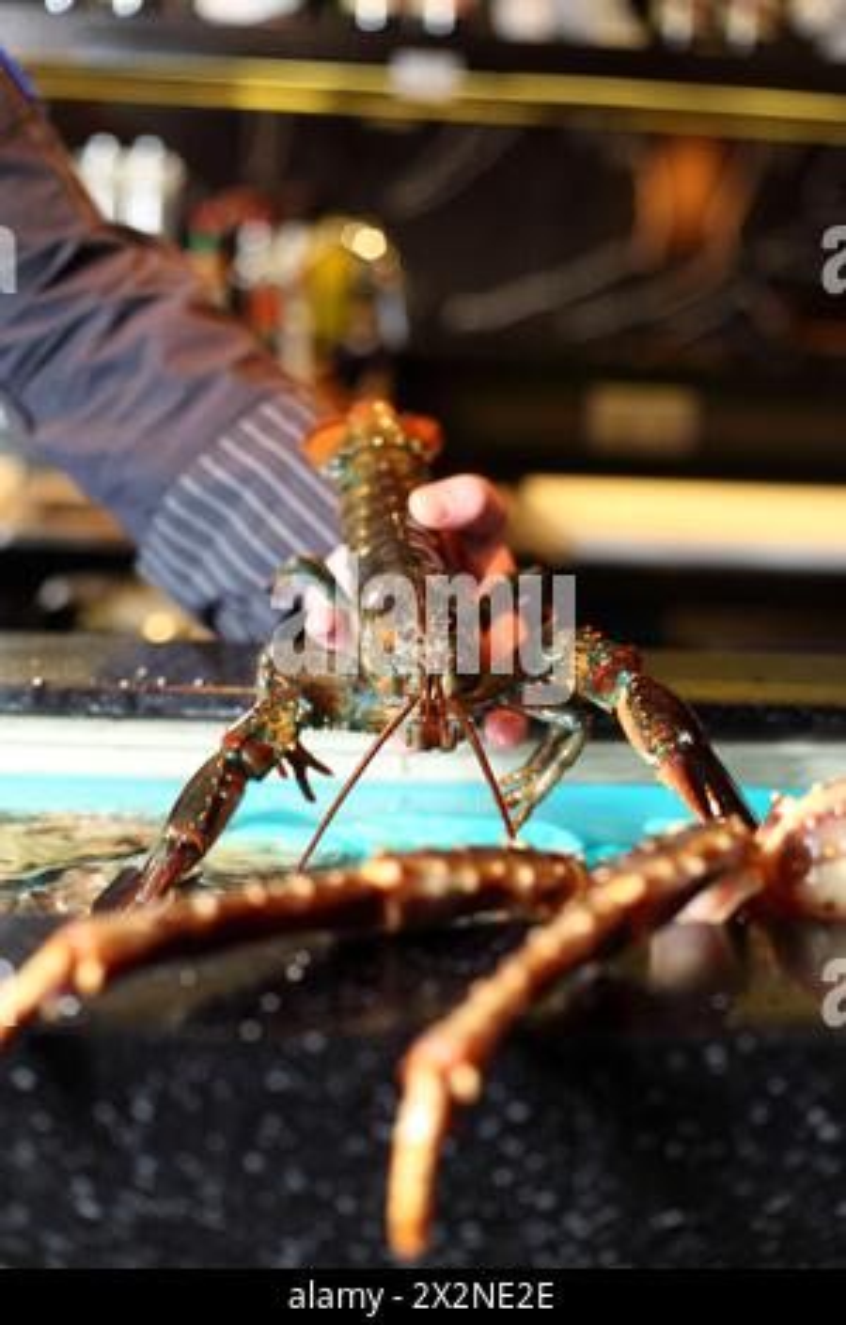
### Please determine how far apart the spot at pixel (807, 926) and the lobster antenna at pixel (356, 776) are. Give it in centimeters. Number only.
23.2

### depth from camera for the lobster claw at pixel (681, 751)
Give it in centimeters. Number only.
108.7

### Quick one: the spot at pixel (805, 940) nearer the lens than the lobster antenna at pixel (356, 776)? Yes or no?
yes

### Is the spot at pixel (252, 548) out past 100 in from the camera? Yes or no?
no

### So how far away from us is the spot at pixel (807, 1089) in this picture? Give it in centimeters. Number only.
85.9

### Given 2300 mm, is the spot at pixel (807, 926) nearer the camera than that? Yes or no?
yes

